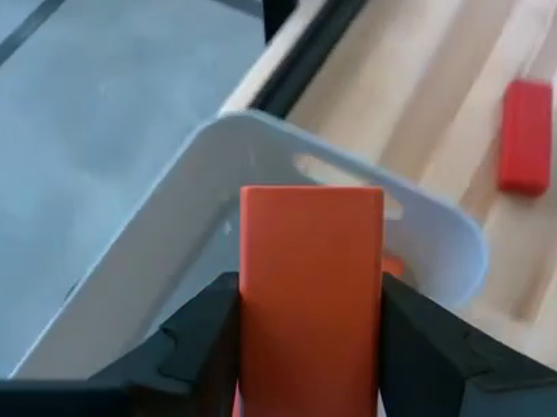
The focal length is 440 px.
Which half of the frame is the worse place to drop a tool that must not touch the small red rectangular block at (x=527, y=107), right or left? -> right
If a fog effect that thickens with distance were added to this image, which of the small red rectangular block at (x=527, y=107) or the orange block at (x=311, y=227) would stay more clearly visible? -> the orange block
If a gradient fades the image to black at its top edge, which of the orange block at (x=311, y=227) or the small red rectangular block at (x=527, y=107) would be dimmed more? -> the small red rectangular block
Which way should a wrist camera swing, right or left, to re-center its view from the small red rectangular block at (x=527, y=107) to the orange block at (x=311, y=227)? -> left
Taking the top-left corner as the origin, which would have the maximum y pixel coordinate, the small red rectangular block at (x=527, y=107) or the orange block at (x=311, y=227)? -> the orange block
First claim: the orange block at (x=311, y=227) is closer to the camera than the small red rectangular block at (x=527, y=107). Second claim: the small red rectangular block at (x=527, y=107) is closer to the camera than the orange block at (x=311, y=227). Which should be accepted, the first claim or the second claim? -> the first claim
